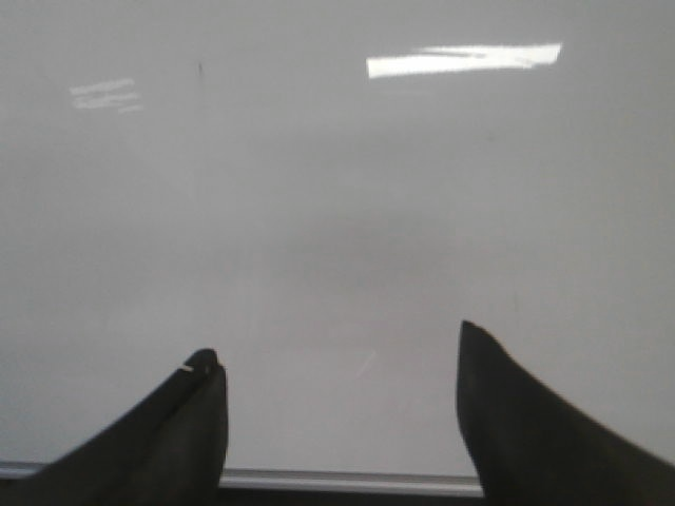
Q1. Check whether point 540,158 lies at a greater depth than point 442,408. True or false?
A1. false

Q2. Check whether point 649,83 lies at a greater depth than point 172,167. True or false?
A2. false

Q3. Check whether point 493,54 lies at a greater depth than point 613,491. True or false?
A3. true

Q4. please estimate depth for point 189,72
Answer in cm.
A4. 35.9 cm

